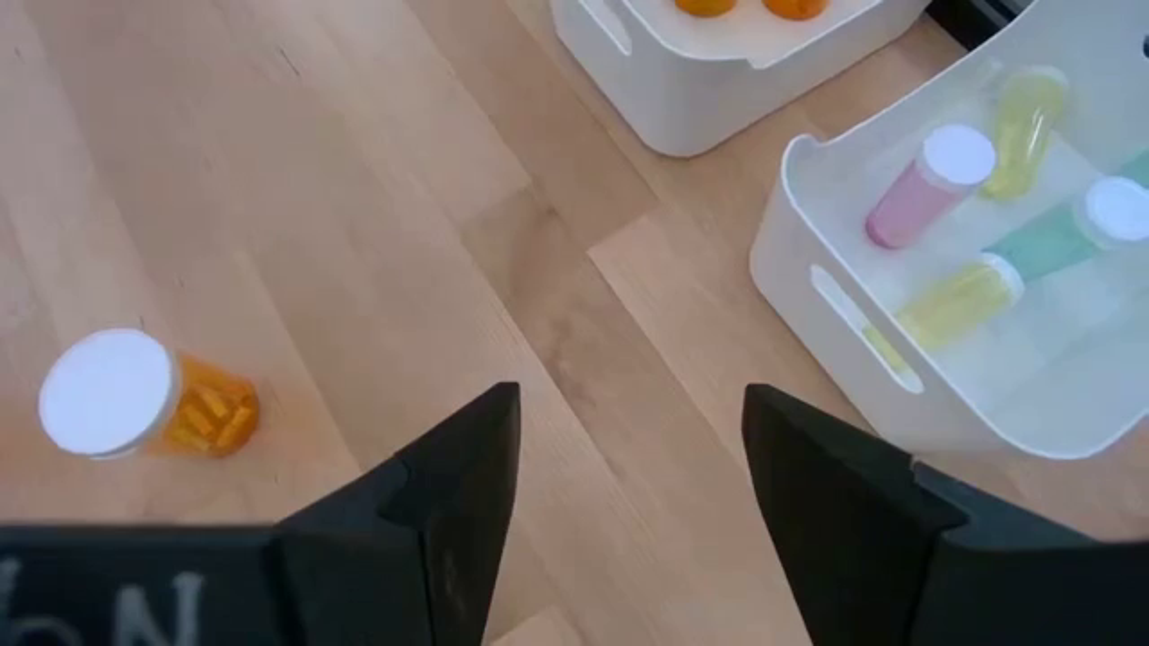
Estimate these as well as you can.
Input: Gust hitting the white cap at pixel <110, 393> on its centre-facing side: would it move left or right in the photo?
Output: left
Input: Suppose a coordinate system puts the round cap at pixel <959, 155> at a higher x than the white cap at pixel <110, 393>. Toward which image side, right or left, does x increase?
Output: right
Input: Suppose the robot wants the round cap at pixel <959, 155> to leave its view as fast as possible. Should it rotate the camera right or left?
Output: left
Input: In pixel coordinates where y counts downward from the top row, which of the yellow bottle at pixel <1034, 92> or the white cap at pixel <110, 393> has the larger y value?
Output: the white cap
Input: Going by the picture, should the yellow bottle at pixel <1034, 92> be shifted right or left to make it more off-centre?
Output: right
